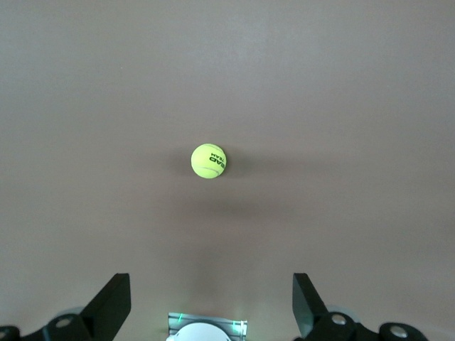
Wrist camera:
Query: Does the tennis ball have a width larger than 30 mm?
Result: yep
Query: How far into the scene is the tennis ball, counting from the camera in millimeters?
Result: 494
